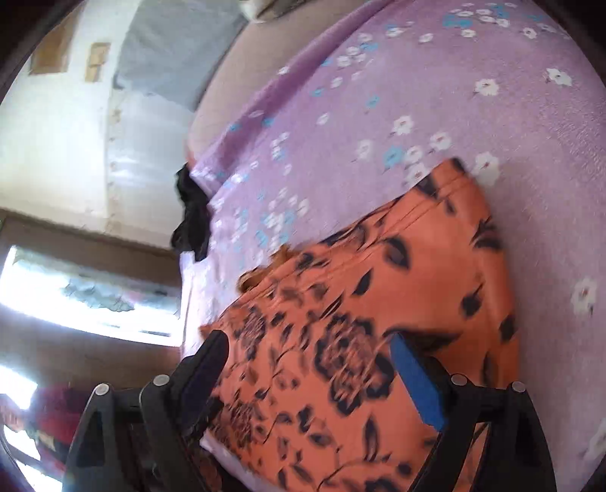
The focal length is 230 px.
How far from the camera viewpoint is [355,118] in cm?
23.6

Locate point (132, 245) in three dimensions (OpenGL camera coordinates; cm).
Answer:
(-106.3, 13.1, -112.9)

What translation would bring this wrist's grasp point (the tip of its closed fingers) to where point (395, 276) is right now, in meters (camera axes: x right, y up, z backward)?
(0.053, 0.030, -0.007)

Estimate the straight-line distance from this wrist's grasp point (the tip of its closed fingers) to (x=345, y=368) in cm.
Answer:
4.9

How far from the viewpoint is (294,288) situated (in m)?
0.231

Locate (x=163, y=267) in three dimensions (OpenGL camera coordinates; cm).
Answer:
(-87.4, -0.5, -123.0)

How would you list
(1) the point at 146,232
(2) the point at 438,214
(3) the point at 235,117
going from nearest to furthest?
(2) the point at 438,214 → (3) the point at 235,117 → (1) the point at 146,232

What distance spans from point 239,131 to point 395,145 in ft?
1.283

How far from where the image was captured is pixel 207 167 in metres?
0.541

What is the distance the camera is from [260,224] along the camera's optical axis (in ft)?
1.290

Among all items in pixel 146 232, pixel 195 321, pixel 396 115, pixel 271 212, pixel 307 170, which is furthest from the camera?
pixel 146 232

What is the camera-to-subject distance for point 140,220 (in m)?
1.167

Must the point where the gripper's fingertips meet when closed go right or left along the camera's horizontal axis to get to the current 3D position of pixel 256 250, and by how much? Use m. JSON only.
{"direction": "left", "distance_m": 0.085}

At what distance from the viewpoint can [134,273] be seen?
43.49 inches

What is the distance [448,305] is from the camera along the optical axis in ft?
0.338

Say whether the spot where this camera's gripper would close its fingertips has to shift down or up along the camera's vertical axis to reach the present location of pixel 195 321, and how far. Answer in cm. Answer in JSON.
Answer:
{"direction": "down", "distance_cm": 13.5}

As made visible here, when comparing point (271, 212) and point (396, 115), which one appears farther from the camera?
point (271, 212)

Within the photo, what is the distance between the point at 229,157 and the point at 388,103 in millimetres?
426

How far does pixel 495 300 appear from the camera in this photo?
0.267 ft

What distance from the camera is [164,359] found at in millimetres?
1043

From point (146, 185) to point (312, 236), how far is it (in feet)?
4.896

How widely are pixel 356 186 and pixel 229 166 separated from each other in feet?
1.425

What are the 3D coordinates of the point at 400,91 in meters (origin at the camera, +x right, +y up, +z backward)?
(0.098, 0.185, -0.180)

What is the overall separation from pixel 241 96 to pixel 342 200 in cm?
36.7

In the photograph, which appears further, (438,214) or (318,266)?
(318,266)

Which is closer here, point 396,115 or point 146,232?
point 396,115

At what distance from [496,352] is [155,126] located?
208.8cm
